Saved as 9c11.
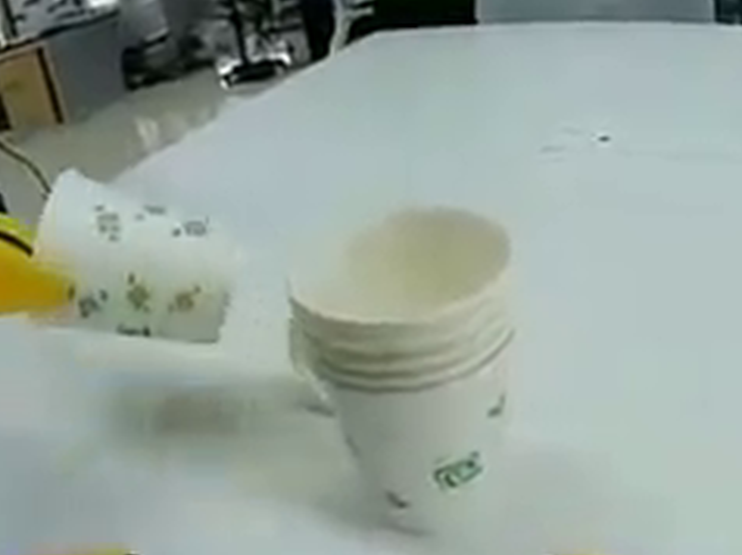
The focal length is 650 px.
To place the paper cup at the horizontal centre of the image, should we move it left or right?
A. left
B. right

B.

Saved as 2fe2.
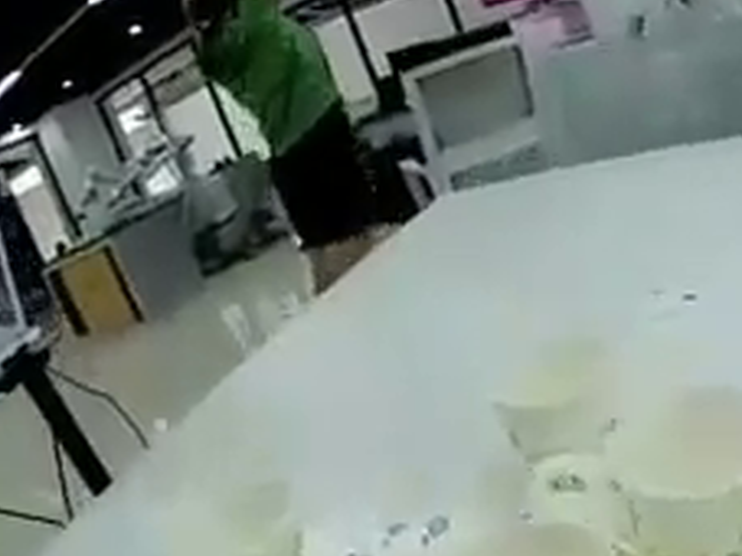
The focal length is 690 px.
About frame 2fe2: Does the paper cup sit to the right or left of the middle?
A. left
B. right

B.

